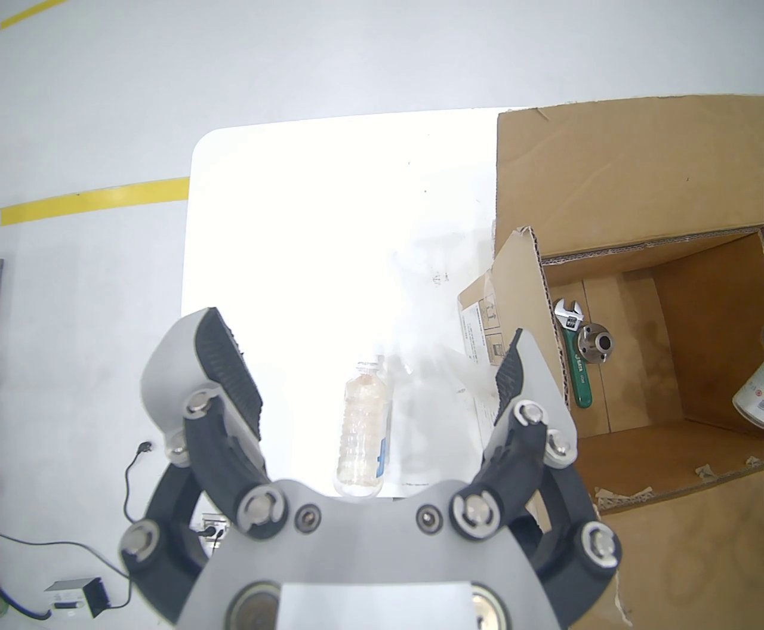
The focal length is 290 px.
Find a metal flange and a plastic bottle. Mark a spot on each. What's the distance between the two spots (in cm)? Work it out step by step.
Metal flange: at (597, 345), depth ~ 37.9 cm
Plastic bottle: at (361, 431), depth ~ 38.2 cm
Gap across the image ~ 34.3 cm
Depth gap = 38.2 - 37.9 = 0.3 cm
Distance = sqrt(gap across the image**2 + depth gap**2) = sqrt(34.3**2 + 0.3**2) = 34.3 cm
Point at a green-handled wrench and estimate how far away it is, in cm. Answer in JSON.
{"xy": [576, 363], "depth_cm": 40.0}
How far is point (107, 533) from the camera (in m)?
1.02
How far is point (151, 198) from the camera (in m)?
1.14
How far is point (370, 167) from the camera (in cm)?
46.6
